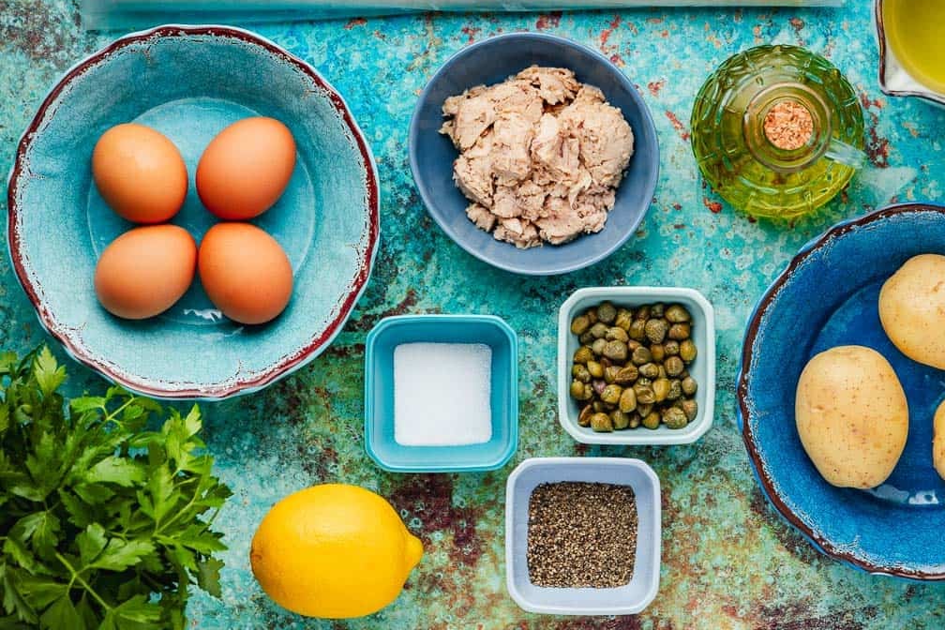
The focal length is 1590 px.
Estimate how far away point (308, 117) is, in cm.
83.8
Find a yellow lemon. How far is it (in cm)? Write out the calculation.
Position in the image: (333, 551)
Edge pixels: (249, 551), (421, 551)
Span in the image = 421 - 249 = 172 px
Actual span ≈ 8.4 cm
Depth = focal length · actual span / span in the image = 1590 · 8.4 / 172 = 77.7 cm
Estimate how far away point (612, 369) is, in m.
0.83
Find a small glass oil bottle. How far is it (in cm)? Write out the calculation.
Position in the image: (777, 131)
Edge pixels: (712, 72), (840, 189)
Span in the image = √((840 - 712)² + (189 - 72)²) = 173 px
Actual span ≈ 9.1 cm
Depth = focal length · actual span / span in the image = 1590 · 9.1 / 173 = 83.6 cm
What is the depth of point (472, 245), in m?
0.83
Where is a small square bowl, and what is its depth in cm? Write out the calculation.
Position in the image: (386, 393)
Edge pixels: (405, 471), (473, 315)
Span in the image = √((473 - 405)² + (471 - 315)²) = 170 px
Actual span ≈ 8.9 cm
Depth = focal length · actual span / span in the image = 1590 · 8.9 / 170 = 83.2 cm
